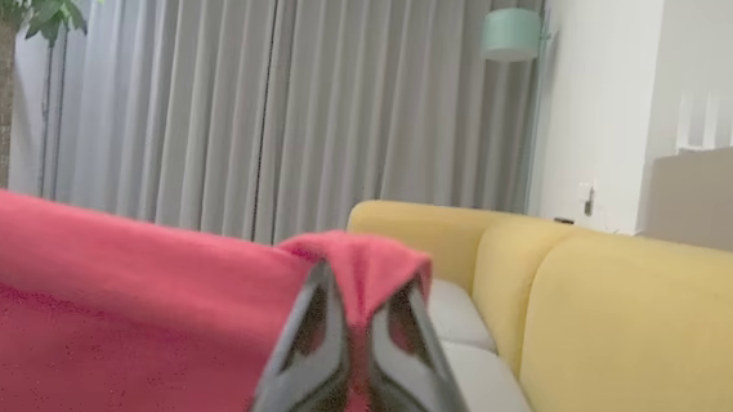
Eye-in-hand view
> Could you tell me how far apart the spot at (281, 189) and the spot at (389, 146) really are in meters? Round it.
~0.7 metres
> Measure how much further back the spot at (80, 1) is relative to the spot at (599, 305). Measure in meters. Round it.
~2.7 metres
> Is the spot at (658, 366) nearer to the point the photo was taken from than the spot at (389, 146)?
yep
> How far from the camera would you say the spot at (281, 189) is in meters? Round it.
~3.8 metres
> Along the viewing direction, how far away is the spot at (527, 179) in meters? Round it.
~3.7 metres
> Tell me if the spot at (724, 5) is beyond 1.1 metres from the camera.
yep
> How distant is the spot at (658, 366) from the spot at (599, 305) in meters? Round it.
~0.3 metres
